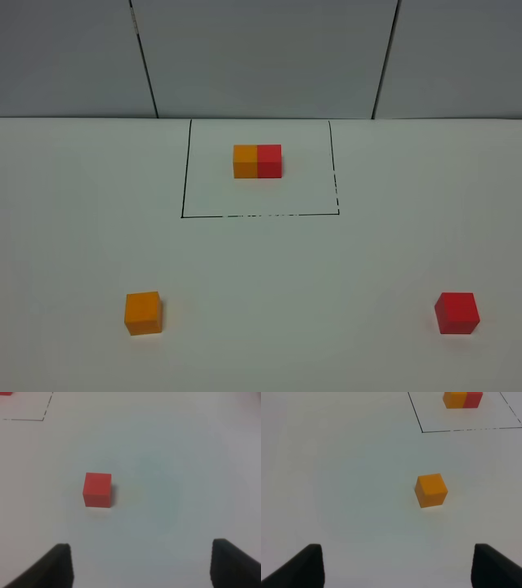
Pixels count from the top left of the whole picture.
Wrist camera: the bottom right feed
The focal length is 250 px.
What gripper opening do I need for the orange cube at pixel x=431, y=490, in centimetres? 4.6
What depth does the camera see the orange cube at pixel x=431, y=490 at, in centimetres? 32.5
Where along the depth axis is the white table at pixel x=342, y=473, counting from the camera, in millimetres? 378
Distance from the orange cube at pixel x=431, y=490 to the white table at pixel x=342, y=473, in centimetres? 13.9
